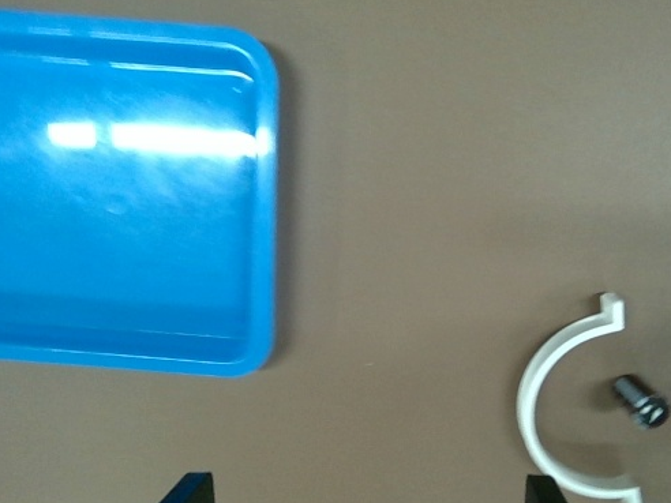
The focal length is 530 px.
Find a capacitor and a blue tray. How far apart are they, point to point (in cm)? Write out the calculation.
Capacitor: pixel (648, 406), depth ≈ 41.1 cm
Blue tray: pixel (120, 138), depth ≈ 41.6 cm
Offset in the image plane ≈ 46.7 cm
Depth offset = 41.6 - 41.1 = 0.5 cm
Straight-line distance = √(offset in the image plane² + depth offset²) = √(46.7² + 0.5²) = 46.7 cm
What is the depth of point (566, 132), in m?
0.412
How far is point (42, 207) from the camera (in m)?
0.430
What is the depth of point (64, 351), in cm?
42.8
